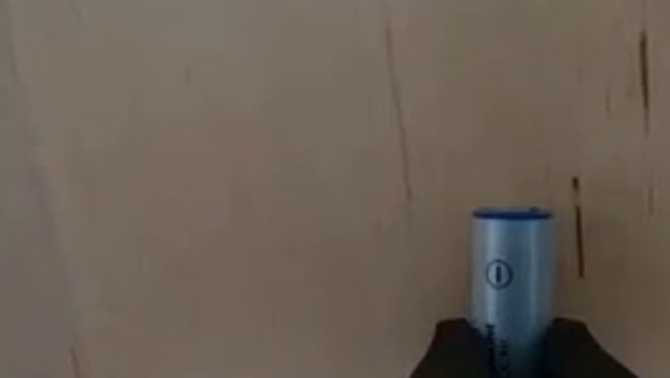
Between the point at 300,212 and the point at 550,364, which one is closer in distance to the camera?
the point at 550,364

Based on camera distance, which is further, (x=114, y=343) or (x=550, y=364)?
(x=114, y=343)

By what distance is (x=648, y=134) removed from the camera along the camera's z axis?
101 mm

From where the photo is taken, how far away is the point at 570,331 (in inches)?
3.98

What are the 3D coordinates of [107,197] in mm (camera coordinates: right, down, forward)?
(-30, 1, 115)

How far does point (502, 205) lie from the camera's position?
0.348ft

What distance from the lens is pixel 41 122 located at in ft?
0.376

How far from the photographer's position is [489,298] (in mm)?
100

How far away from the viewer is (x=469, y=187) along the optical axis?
10.6cm

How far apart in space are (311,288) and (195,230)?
0.018 metres

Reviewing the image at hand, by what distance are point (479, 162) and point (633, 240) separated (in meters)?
0.023

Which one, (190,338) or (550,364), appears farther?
(190,338)

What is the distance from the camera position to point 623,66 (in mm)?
101

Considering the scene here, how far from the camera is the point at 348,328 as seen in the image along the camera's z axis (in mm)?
112

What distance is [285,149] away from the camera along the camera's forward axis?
0.110 m

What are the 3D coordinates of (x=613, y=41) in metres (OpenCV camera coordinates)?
(0.035, -0.019, 0.100)

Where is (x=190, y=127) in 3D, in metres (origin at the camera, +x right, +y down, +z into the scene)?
(-0.019, -0.008, 0.111)

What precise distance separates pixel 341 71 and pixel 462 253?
1.13 inches

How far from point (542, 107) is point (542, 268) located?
2.1 cm

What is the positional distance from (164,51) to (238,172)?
0.018m
